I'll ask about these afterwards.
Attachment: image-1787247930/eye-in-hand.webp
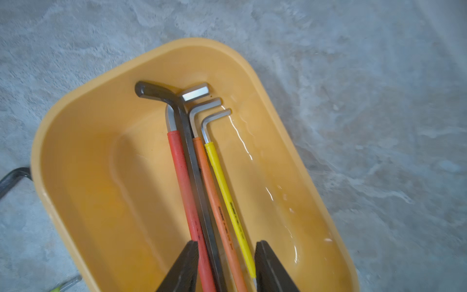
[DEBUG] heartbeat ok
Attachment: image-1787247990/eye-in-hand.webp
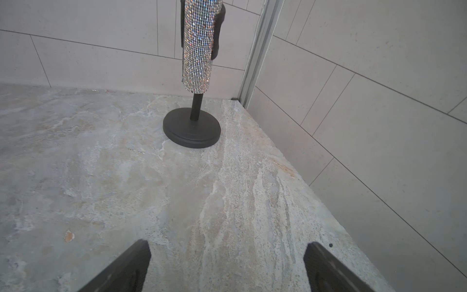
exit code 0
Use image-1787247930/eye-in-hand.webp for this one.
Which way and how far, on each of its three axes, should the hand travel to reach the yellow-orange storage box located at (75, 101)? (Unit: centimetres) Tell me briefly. Estimate: 10.4 centimeters left, 6.7 centimeters up and 5.0 centimeters forward.
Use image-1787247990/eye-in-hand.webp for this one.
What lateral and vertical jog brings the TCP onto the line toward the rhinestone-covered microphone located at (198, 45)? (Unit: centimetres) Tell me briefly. 4.0 centimeters left and 10.8 centimeters up should do it.
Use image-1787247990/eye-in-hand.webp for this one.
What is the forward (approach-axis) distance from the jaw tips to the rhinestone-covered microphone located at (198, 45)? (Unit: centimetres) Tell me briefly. Roughly 18.3 centimeters ahead of the tips.
